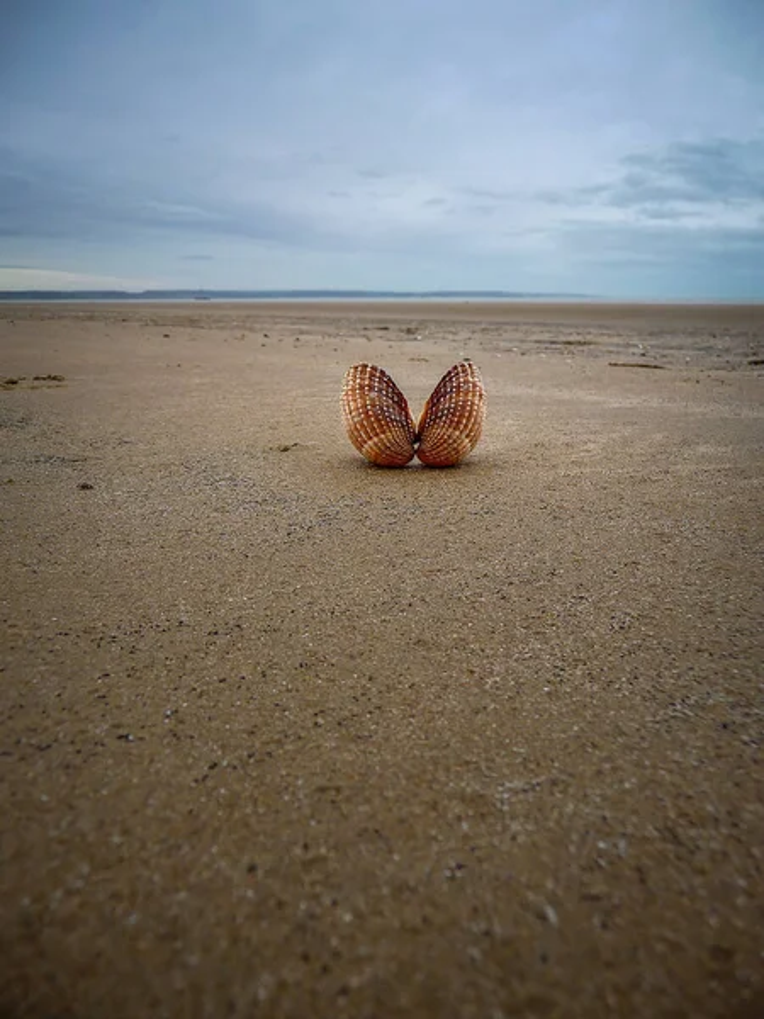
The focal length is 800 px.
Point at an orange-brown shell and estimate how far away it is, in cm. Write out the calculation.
Pixel: (452, 416)
Edges: (435, 466), (471, 362)
Apparent size = sqrt((471 - 435)^2 + (466 - 362)^2) = 110 px
Real size: about 5.8 cm
Depth = focal length * real size / apparent size = 800 * 5.8 / 110 = 42.2 cm
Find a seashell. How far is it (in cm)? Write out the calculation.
Pixel: (396, 423)
Edges: (343, 415), (483, 418)
Apparent size = sqrt((483 - 343)^2 + (418 - 415)^2) = 140 px
Real size: about 7.3 cm
Depth = focal length * real size / apparent size = 800 * 7.3 / 140 = 41.7 cm
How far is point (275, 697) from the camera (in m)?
0.227
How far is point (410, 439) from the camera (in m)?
0.425
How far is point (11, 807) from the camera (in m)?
0.196
